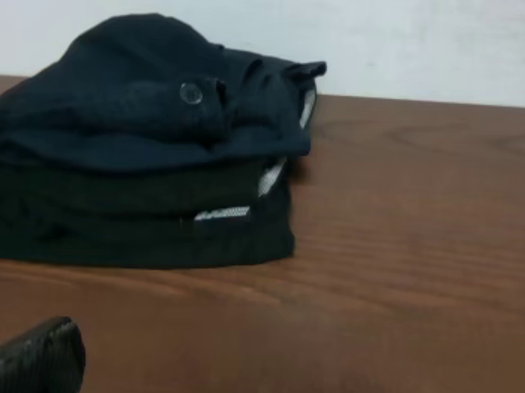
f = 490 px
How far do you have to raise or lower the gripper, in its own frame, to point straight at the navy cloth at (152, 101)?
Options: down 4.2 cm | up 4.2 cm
down 4.2 cm

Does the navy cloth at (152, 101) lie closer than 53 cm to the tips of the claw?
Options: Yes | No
Yes

